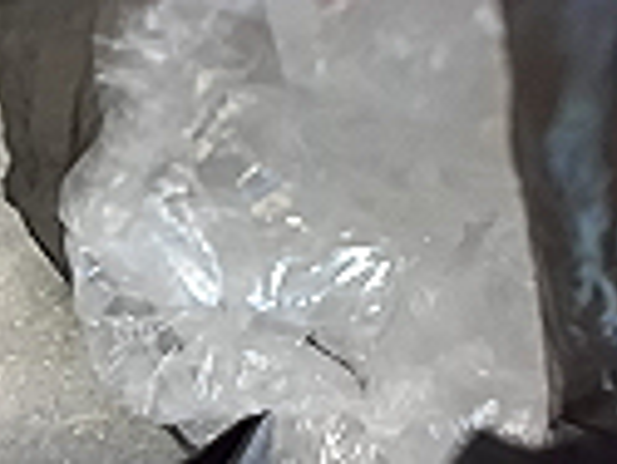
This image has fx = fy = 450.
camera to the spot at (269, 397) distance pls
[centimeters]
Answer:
15.9 centimeters
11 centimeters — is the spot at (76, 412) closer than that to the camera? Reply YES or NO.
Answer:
NO
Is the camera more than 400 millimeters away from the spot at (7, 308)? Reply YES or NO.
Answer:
NO
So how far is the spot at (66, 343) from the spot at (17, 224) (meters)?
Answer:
0.064 meters
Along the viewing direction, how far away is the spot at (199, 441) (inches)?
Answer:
7.7 inches
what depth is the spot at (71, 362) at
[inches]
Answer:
9.3 inches
